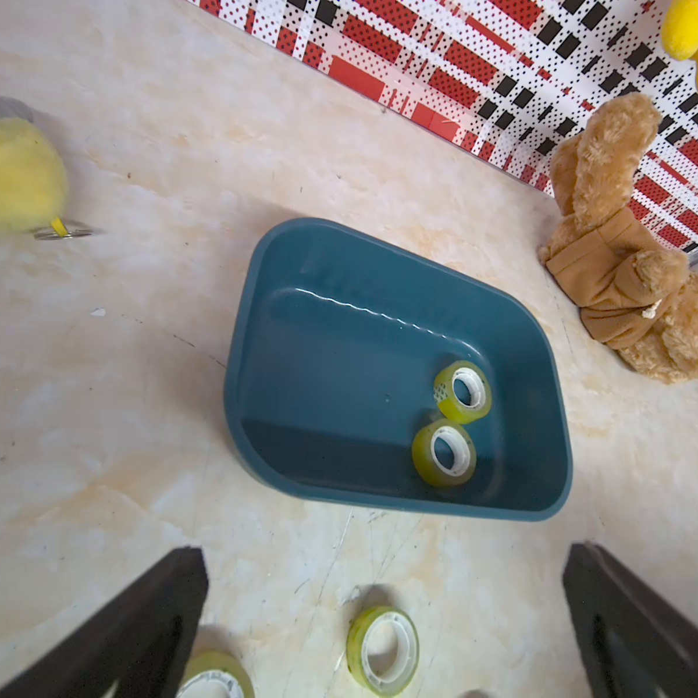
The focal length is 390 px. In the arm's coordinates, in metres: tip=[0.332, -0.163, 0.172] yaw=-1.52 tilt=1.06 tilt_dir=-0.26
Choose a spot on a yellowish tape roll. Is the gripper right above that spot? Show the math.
Yellowish tape roll: pixel (380, 619)
Going straight down, the gripper lands at: (244, 574)
Offset right in the picture ≈ 0.078 m
Offset up in the picture ≈ -0.021 m
Picture right, in the arm's axes = (cos(yaw), sin(yaw)) = (cos(-1.52), sin(-1.52)) = (0.051, -0.999)
Picture up, in the arm's axes = (-sin(yaw), cos(yaw)) = (0.999, 0.051)
Move = offset right × picture right + offset up × picture up = 0.078 × (0.051, -0.999) + (-0.021) × (0.999, 0.051) = (-0.017, -0.079) m
Target = tip + move = (0.332, -0.163) + (-0.017, -0.079) = (0.315, -0.242) m
Length of the move = √((-0.017)² + (-0.079)²) = 0.081 m
Lined up (within 0.02 m)? 0.081 ≥ 0.02, so no
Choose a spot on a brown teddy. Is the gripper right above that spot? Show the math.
Brown teddy: pixel (647, 303)
Going straight down, the gripper lands at: (244, 574)
Offset right in the picture ≈ 0.360 m
Offset up in the picture ≈ 0.238 m
Picture right, in the arm's axes = (cos(yaw), sin(yaw)) = (cos(-1.52), sin(-1.52)) = (0.051, -0.999)
Picture up, in the arm's axes = (-sin(yaw), cos(yaw)) = (0.999, 0.051)
Move = offset right × picture right + offset up × picture up = 0.360 × (0.051, -0.999) + 0.238 × (0.999, 0.051) = (0.256, -0.348) m
Target = tip + move = (0.332, -0.163) + (0.256, -0.348) = (0.588, -0.511) m
Length of the move = √(0.256² + (-0.348)²) = 0.432 m
Lined up (within 0.02 m)? 0.432 ≥ 0.02, so no
